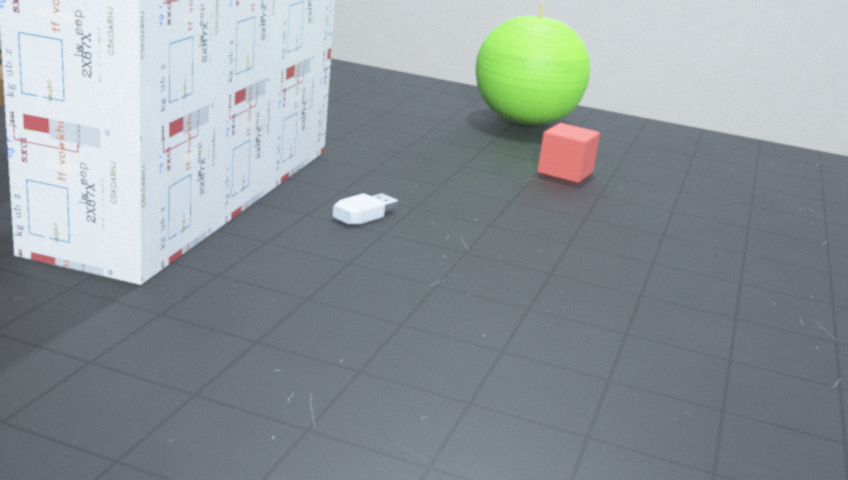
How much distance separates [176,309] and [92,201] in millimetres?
56

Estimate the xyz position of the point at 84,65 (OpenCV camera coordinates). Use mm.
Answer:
(-128, -66, 363)

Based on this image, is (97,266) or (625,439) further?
(97,266)

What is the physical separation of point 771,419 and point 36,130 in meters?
0.301

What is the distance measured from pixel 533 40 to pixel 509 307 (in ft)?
0.942

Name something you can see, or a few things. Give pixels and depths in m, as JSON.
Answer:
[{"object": "cube", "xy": [568, 152], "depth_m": 0.572}]

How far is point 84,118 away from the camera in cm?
37.1

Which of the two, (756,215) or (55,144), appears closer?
(55,144)

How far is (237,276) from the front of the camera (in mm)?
409

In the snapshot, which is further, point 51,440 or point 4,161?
point 4,161

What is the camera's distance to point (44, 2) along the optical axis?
0.358m

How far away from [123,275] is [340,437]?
0.446ft

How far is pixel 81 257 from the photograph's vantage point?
394mm

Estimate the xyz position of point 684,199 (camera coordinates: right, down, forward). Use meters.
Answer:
(0.155, -0.024, 0.569)

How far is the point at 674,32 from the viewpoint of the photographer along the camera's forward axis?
2.800 m

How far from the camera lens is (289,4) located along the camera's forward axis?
48.2 centimetres

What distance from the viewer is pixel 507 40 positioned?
649 millimetres

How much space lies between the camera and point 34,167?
0.385 meters
